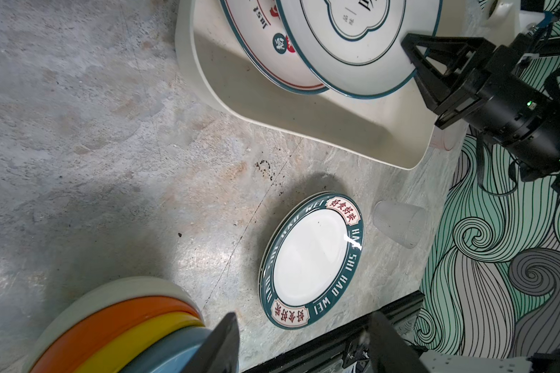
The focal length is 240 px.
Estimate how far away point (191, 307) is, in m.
0.20
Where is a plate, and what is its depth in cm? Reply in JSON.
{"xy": [348, 18], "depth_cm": 24.8}
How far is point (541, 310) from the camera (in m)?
0.61
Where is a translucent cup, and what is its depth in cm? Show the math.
Pixel: (393, 226)
Edge pixels: (373, 220), (422, 228)
Span in pixels = √((422 − 373)² + (228 − 220)²) = 50 px
True span ≈ 8.7 cm
Distance = focal length × true span ÷ span in pixels = 240 × 8.7 ÷ 50 = 41.8 cm
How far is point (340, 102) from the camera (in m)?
0.34
